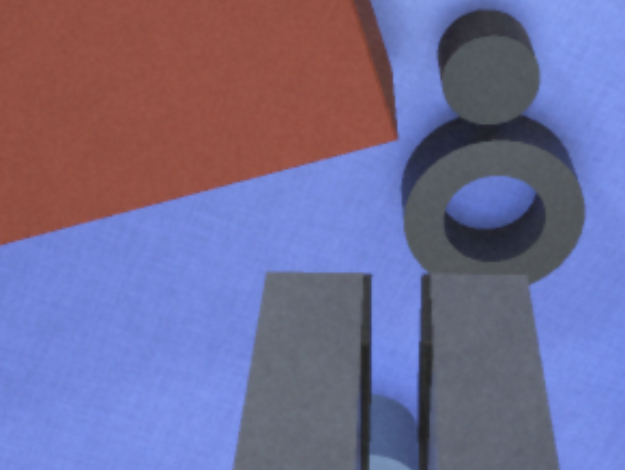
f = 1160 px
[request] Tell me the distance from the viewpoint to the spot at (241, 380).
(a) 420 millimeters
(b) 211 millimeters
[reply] a
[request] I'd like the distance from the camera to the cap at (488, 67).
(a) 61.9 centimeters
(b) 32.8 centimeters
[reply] b
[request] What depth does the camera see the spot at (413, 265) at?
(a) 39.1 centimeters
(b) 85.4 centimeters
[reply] a
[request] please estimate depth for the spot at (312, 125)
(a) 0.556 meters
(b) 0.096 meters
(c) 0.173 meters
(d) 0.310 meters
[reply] d
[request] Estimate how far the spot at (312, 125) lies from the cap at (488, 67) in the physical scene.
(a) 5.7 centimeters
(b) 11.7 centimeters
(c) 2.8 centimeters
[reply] a
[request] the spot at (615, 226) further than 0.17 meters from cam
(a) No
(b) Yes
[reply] b
